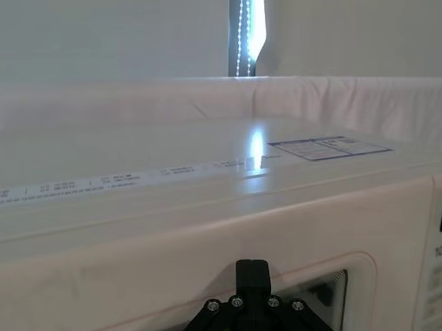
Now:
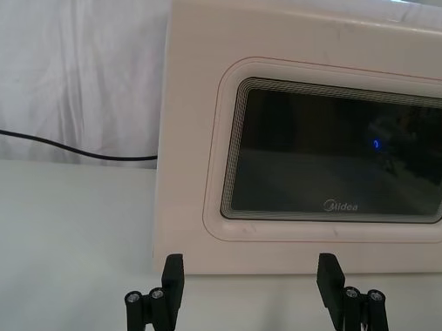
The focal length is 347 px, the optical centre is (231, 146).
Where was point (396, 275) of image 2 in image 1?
out of view
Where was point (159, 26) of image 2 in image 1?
out of view
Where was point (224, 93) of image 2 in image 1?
out of view
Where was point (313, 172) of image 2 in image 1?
out of view
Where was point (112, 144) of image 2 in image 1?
out of view
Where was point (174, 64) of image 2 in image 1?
out of view
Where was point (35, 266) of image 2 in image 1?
out of view
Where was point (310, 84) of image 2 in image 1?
out of view
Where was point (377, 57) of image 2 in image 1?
[161, 290]
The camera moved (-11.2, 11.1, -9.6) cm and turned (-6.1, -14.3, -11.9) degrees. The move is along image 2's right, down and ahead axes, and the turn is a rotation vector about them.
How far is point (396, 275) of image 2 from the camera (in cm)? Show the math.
Same point in image 1: out of view, so can't triangulate
Depth by eye: about 36.4 cm
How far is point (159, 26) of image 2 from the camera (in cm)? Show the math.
Same point in image 1: out of view, so can't triangulate
Depth by eye: about 53.2 cm
